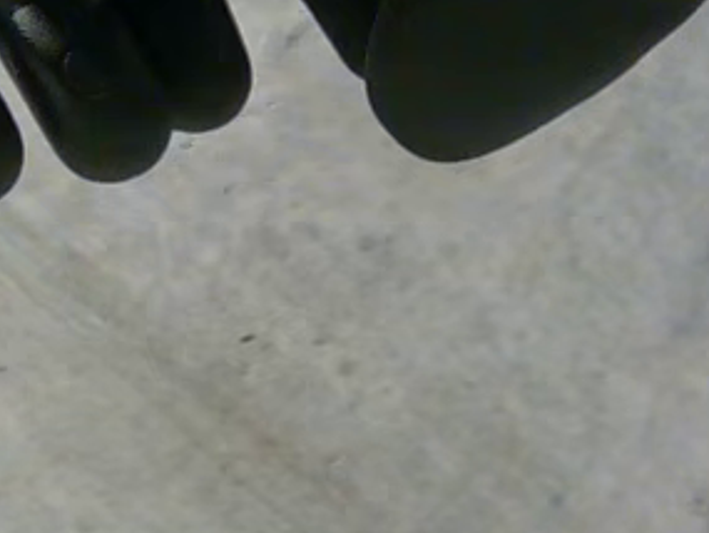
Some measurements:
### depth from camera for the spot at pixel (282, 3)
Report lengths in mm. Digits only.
861

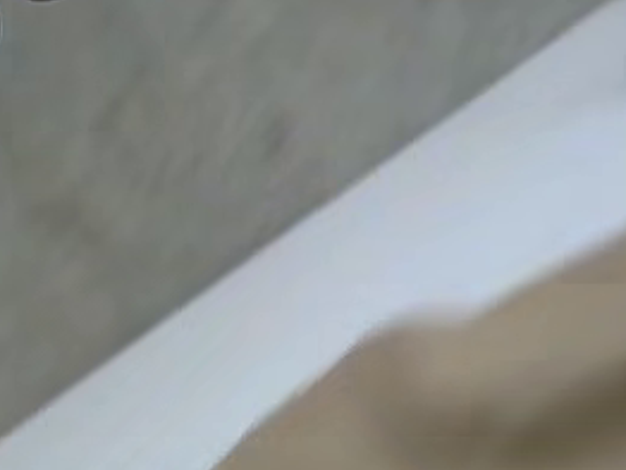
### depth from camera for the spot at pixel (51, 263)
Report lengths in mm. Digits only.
658

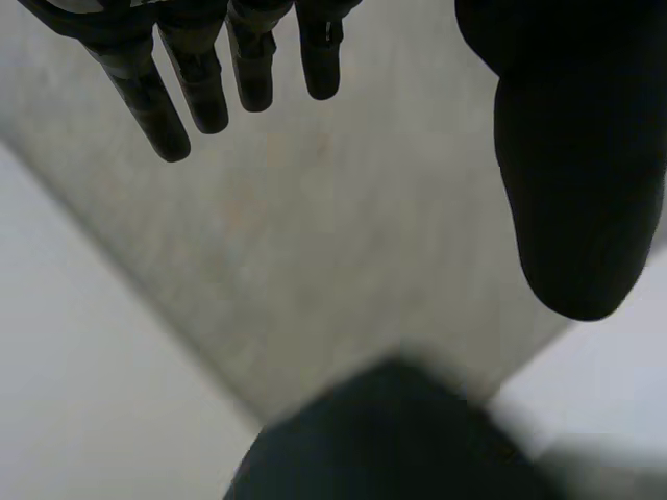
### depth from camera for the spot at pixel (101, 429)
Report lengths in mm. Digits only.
463

